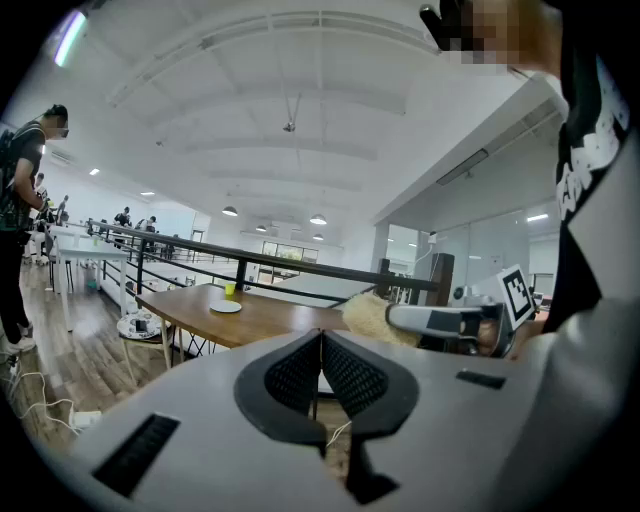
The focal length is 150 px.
Q: The spot at 303,153 and the spot at 263,334: which is further from the camera?
A. the spot at 303,153 B. the spot at 263,334
A: A
Q: Depth difference? the spot at 422,225 vs. the spot at 309,314.
A. 2.4 m B. 1.3 m
A: A
Q: Is the spot at 295,137 or is the spot at 424,249 the farther one from the camera?
A. the spot at 295,137 B. the spot at 424,249
A: B
